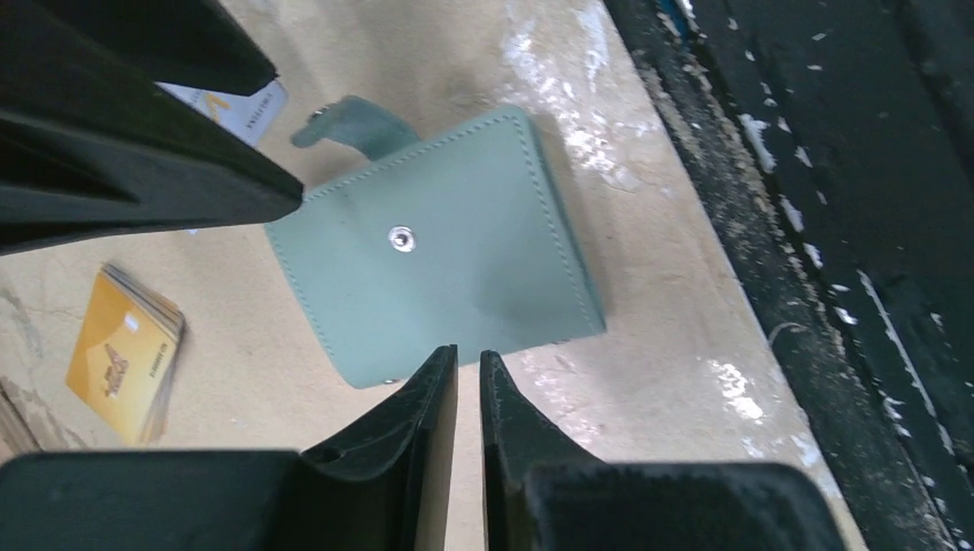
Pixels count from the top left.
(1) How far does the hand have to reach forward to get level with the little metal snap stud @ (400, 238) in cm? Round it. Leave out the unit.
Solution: 4
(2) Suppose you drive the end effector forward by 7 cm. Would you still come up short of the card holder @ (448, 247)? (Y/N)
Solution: N
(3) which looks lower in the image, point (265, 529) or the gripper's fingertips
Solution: point (265, 529)
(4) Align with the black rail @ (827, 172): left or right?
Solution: right
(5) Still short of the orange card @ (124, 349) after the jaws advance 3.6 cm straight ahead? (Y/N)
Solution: Y
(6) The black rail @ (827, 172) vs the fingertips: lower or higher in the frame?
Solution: higher
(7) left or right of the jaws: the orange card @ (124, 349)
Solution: left
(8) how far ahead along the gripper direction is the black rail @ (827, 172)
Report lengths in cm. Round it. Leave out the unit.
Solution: 3
